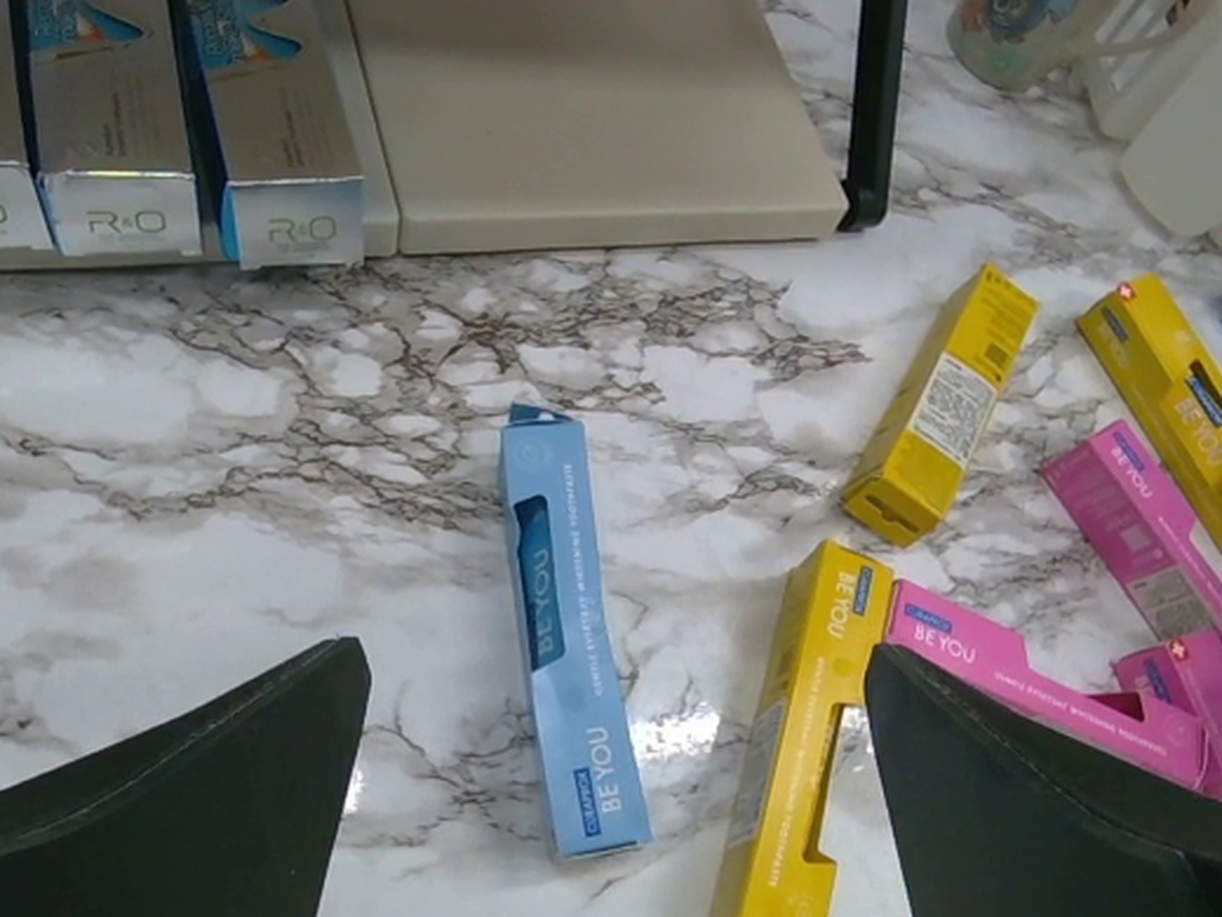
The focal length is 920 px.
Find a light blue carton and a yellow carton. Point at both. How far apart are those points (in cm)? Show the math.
Light blue carton: at (595, 793), depth ≈ 31.0 cm
Yellow carton: at (903, 487), depth ≈ 40.9 cm
Offset in the image plane ≈ 17.1 cm
Depth offset = 40.9 − 31.0 = 9.9 cm
Straight-line distance = √(offset in the image plane² + depth offset²) = √(17.1² + 9.9²) = 19.8 cm
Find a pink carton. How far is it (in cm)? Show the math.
Pixel: (1112, 483)
Edges: (1137, 610), (1204, 562)
Apparent span = √((1204 − 1137)² + (610 − 562)²) = 82 px
Actual span ≈ 4.2 cm
Depth = focal length × actual span ÷ apparent span = 920 × 4.2 ÷ 82 = 47.1 cm
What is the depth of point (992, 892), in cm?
9.3
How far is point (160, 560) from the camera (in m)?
0.332
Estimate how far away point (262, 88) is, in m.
0.342
